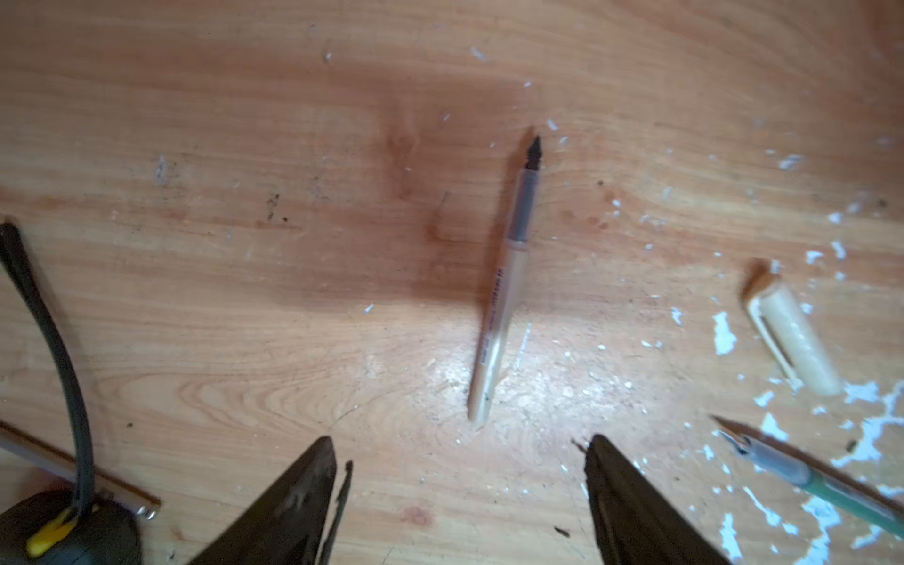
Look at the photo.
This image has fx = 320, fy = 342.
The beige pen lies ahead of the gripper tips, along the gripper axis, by 0.057 meters.
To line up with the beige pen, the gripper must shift right.
